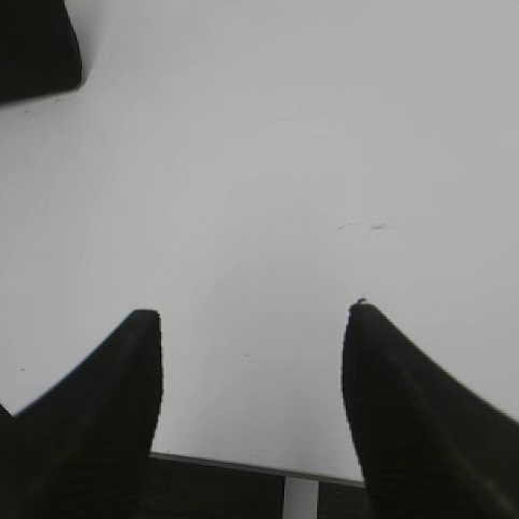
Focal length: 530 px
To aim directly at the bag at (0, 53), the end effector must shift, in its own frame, up.
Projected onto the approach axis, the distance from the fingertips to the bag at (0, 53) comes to 31.1 cm.
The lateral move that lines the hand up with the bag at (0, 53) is 17.7 cm to the left.
